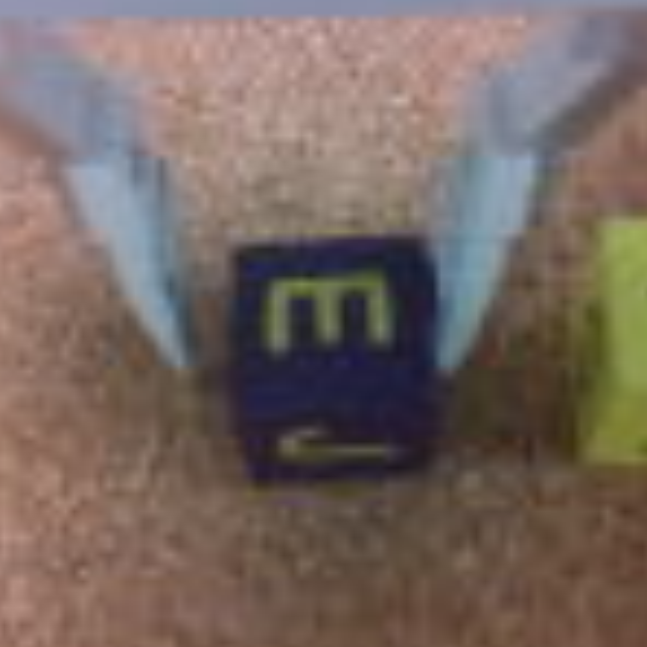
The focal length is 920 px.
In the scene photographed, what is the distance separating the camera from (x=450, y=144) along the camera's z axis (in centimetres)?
19.9

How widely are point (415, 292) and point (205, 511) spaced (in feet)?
0.169

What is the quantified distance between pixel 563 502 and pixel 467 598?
0.024 metres

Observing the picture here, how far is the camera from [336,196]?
0.193 metres

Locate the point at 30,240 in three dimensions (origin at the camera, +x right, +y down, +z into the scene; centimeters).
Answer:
(-6.0, -1.7, 19.0)

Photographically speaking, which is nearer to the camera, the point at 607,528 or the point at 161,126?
the point at 607,528

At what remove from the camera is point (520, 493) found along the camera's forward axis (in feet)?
0.511

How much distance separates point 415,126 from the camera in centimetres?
20.3

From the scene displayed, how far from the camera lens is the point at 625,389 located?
13.0 centimetres

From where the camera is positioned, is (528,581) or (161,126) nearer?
(528,581)

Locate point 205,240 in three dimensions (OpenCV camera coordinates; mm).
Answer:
(-24, -17, 189)

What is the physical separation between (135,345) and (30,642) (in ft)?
0.180

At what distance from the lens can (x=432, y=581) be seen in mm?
149

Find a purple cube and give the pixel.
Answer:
(327, 362)

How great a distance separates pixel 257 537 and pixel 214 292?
0.051 metres

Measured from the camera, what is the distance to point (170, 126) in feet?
0.677

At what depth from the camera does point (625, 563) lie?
149 mm
